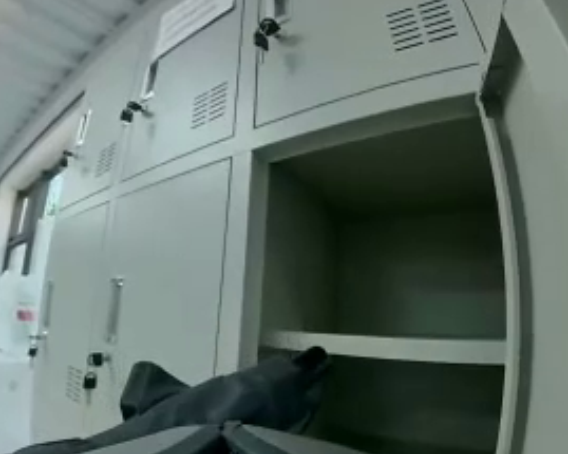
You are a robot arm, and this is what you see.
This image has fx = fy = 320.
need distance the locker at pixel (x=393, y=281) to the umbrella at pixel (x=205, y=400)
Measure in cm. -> 55.4 cm
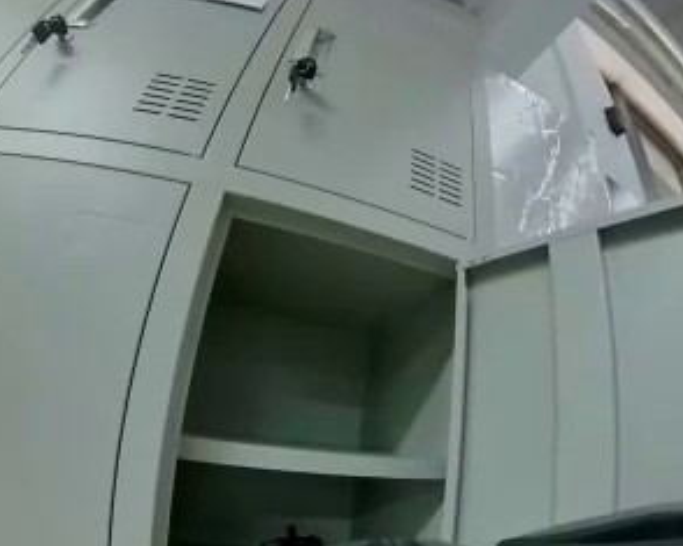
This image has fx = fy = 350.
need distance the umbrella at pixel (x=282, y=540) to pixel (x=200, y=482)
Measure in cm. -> 17.9 cm
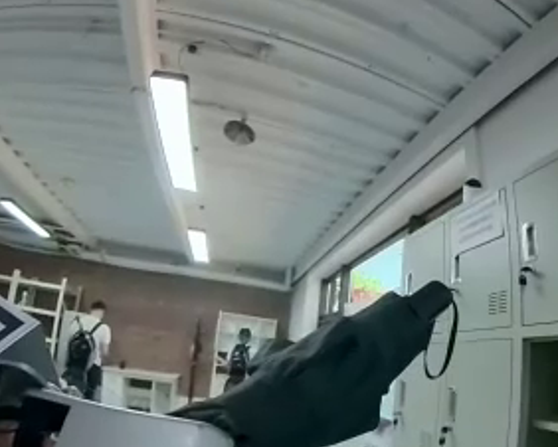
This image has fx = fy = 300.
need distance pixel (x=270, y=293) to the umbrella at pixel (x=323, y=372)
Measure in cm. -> 494.1 cm
